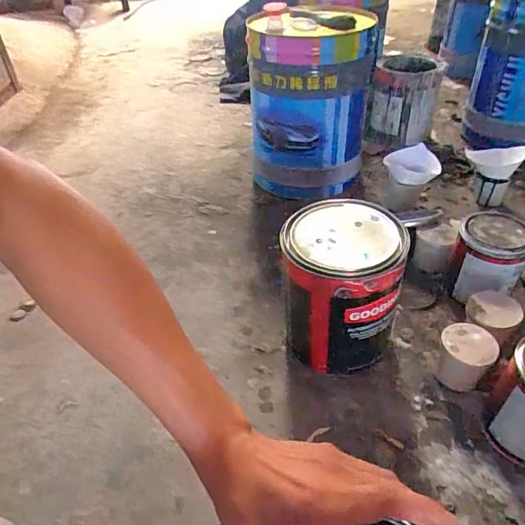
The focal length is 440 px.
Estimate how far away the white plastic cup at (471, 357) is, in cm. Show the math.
Opposite edges: (465, 322), (465, 392)
Real span ≈ 9.8 cm
Span in pixels = 392 − 322 = 70 px
Depth = focal length × real span ÷ span in pixels = 440 × 9.8 ÷ 70 = 61.6 cm
